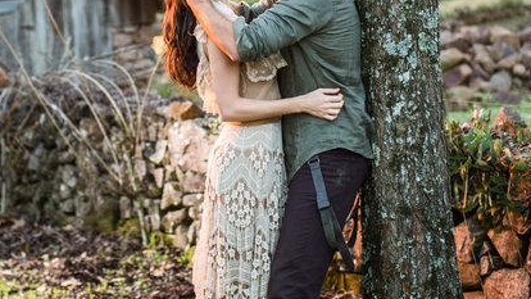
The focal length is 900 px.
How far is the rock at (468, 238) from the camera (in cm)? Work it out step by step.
Edges: (469, 219), (469, 263)
Real size ~ 23.3 cm
Apparent size = 263 - 219 = 44 px
Depth = focal length * real size / apparent size = 900 * 23.3 / 44 = 476.6 cm
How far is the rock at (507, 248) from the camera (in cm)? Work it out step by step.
Edges: (495, 229), (517, 266)
Real size ~ 22.6 cm
Apparent size = sqrt((517 - 495)**2 + (266 - 229)**2) = 43 px
Depth = focal length * real size / apparent size = 900 * 22.6 / 43 = 473.0 cm
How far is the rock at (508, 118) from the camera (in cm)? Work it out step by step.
Edges: (494, 125), (527, 126)
Real size ~ 18.6 cm
Apparent size = sqrt((527 - 494)**2 + (126 - 125)**2) = 33 px
Depth = focal length * real size / apparent size = 900 * 18.6 / 33 = 507.3 cm
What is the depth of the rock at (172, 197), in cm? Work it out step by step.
Edges: (170, 181), (170, 209)
Real size ~ 20.8 cm
Apparent size = 209 - 181 = 28 px
Depth = focal length * real size / apparent size = 900 * 20.8 / 28 = 668.6 cm
